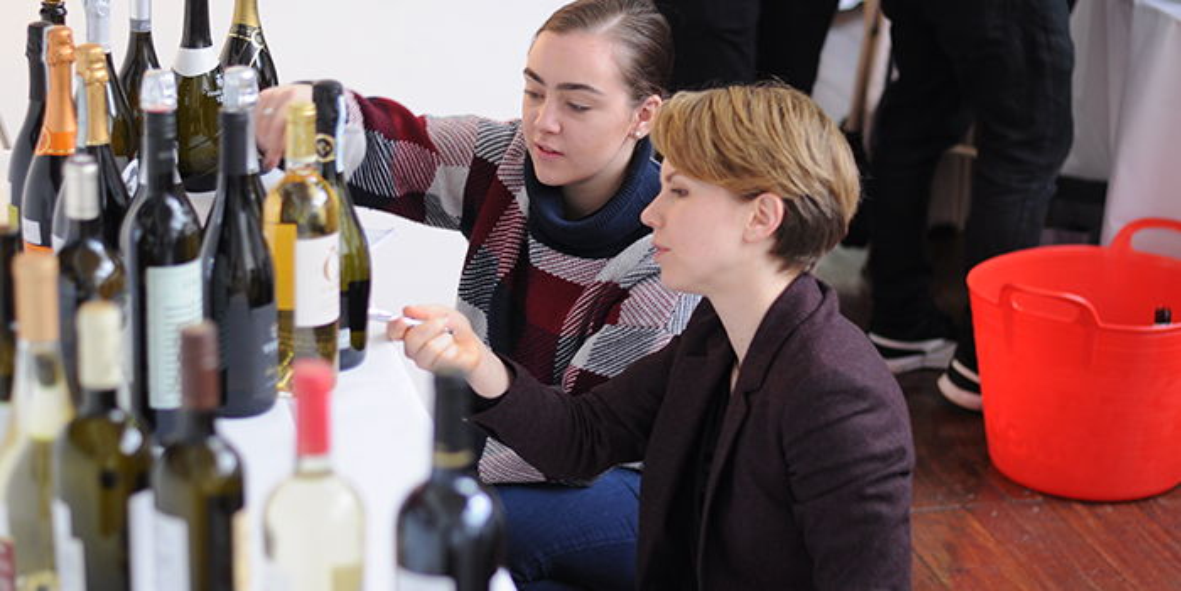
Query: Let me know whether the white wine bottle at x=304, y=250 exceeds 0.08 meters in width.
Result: no
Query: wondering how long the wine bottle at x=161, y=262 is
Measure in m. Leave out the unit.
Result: 0.31
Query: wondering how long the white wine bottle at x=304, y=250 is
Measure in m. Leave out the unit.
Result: 0.27
